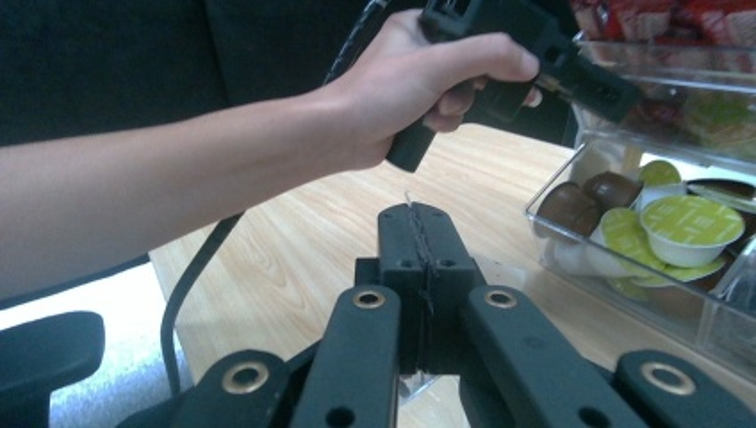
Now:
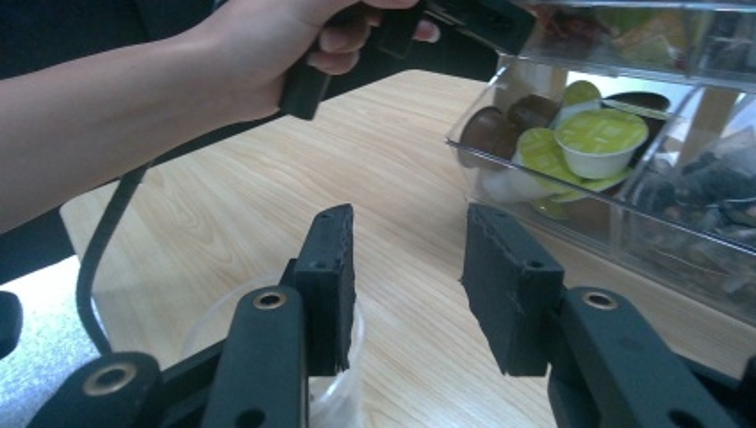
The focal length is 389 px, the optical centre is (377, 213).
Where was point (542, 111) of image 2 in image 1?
[622, 190]
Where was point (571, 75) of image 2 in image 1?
[648, 154]
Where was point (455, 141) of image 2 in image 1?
[532, 213]
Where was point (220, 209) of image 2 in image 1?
[291, 252]
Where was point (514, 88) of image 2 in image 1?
[590, 163]
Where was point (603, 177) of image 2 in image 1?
[691, 266]
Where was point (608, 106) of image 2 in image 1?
[694, 192]
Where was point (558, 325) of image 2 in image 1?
on the gripper
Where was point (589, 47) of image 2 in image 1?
[675, 134]
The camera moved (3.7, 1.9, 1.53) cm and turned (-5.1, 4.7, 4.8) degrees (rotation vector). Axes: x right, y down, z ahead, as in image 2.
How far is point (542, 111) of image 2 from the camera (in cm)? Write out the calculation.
In image 1: (622, 190)
Lens distortion: small
With the camera's turn undone = (622, 190) rotated by (5.1, -4.7, -4.8) degrees = (578, 138)
Parallax in x = 578 - 542 = 36 px
Pixels from centre = 578 - 377 = 201 px
Depth = (focal length * move right - pixels from centre * move ahead) / parallax = (389 * 3.7 - 201 * 1.53) / 36 = (1439.3 - 307.53) / 36 = 1131.77 / 36 = 31.4 cm
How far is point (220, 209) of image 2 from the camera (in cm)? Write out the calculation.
In image 1: (291, 252)
Lens distortion: small
With the camera's turn undone = (291, 252) rotated by (5.1, -4.7, -4.8) degrees = (260, 226)
Parallax in x = 260 - 220 = 40 px
Pixels from centre = 260 - 377 = -117 px
Depth = (focal length * move right - pixels from centre * move ahead) / parallax = (389 * 3.7 - (-117) * 1.53) / 40 = (1439.3 - (-179.01)) / 40 = 1618.31 / 40 = 40.5 cm
